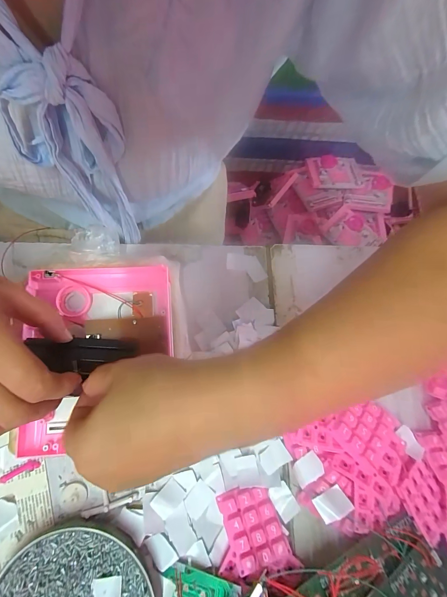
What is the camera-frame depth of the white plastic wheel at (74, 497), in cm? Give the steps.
Opposite edges: (74, 481), (74, 513)
Actual size parallel to the image plane ≈ 3.0 cm
Apparent size = 513 - 481 = 32 px
Focal length ≈ 270 px
Distance from the camera = focal length * actual size / apparent size = 270 * 3.0 / 32 = 25.3 cm
